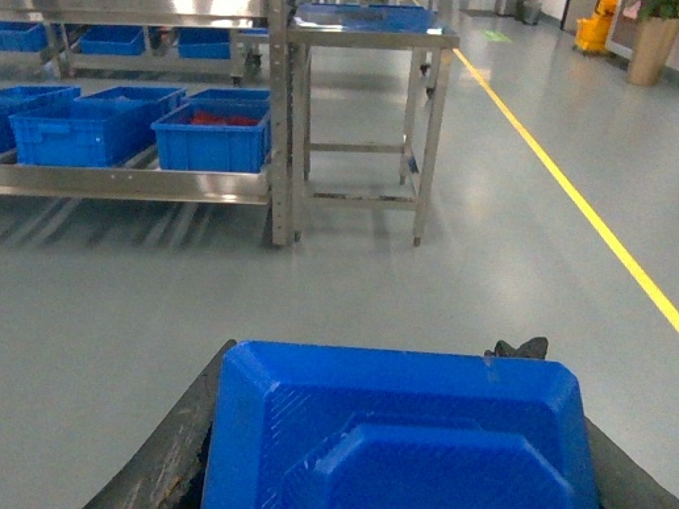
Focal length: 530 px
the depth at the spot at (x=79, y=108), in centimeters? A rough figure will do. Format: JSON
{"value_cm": 202}
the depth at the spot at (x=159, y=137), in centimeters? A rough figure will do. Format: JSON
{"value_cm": 167}
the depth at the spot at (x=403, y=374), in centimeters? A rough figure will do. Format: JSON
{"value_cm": 7}
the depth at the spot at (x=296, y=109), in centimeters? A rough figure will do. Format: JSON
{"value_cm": 179}
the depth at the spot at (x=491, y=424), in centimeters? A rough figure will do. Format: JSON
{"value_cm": 6}
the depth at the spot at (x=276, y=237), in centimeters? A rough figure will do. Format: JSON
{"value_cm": 199}
